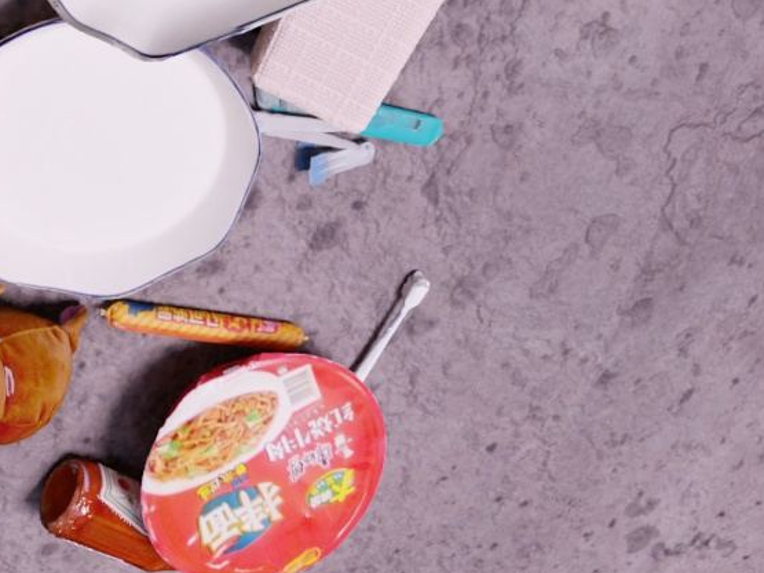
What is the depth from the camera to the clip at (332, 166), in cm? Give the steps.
Opposite edges: (298, 159), (375, 154)
Actual size across the line of sight ≈ 5.4 cm
Apparent size = √((375 − 298)² + (159 − 154)²) = 77 px
Focal length ≈ 1260 px
Depth = focal length × actual size / apparent size = 1260 × 5.4 / 77 = 88.4 cm
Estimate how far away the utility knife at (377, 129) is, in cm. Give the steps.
Opposite edges: (255, 100), (442, 132)
Actual size across the line of sight ≈ 13.2 cm
Apparent size = √((442 − 255)² + (132 − 100)²) = 190 px
Depth = focal length × actual size / apparent size = 1260 × 13.2 / 190 = 87.5 cm
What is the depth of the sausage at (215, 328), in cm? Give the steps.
Opposite edges: (101, 312), (306, 339)
Actual size across the line of sight ≈ 15.1 cm
Apparent size = √((306 − 101)² + (339 − 312)²) = 207 px
Depth = focal length × actual size / apparent size = 1260 × 15.1 / 207 = 91.9 cm
